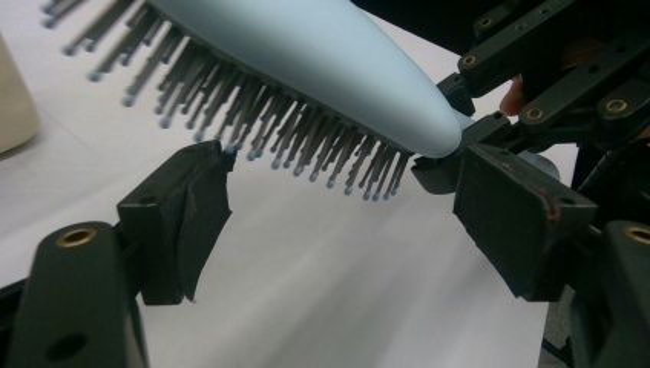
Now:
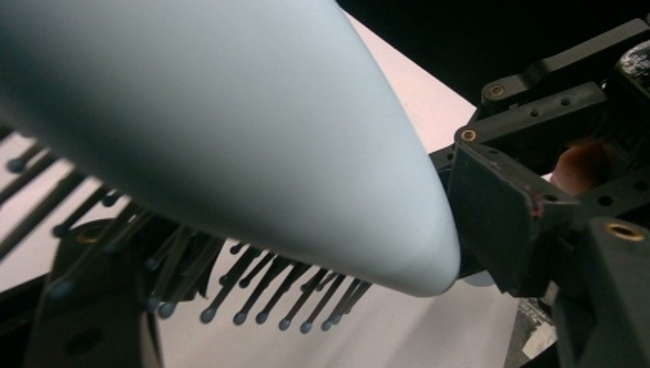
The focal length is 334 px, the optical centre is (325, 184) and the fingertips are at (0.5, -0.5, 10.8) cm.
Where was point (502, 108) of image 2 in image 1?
[493, 32]
